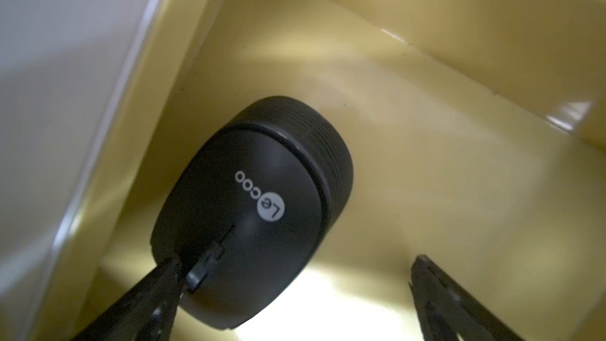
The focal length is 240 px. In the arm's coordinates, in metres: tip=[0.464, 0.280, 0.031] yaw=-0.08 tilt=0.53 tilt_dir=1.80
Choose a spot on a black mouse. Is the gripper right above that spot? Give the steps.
Black mouse: pixel (253, 222)
Spot straight below the gripper: (299, 272)
Gap right in the picture ≈ -0.017 m
Gap up in the picture ≈ 0.020 m
Picture right, in the arm's axes = (cos(yaw), sin(yaw)) = (cos(-0.08), sin(-0.08)) = (0.997, -0.080)
Picture up, in the arm's axes = (-sin(yaw), cos(yaw)) = (0.080, 0.997)
Move = gap right × picture right + gap up × picture up = -0.017 × (0.997, -0.080) + 0.020 × (0.080, 0.997) = (-0.015, 0.021) m
Target = tip + move = (0.464, 0.280) + (-0.015, 0.021) = (0.449, 0.301) m
Distance to move = √((-0.015)² + 0.021²) = 0.026 m
Lined up (within 0.02 m)? 0.026 ≥ 0.02, so no
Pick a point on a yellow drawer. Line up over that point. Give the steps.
Yellow drawer: pixel (483, 185)
Spot straight below the gripper: (299, 272)
Gap right in the picture ≈ 0.075 m
Gap up in the picture ≈ 0.032 m
Picture right, in the arm's axes = (cos(yaw), sin(yaw)) = (cos(-0.08), sin(-0.08)) = (0.997, -0.080)
Picture up, in the arm's axes = (-sin(yaw), cos(yaw)) = (0.080, 0.997)
Move = gap right × picture right + gap up × picture up = 0.075 × (0.997, -0.080) + 0.032 × (0.080, 0.997) = (0.077, 0.026) m
Target = tip + move = (0.464, 0.280) + (0.077, 0.026) = (0.541, 0.306) m
Distance to move = √(0.077² + 0.026²) = 0.081 m
Lined up to begin with (within 0.02 m)? 0.081 ≥ 0.02, so no
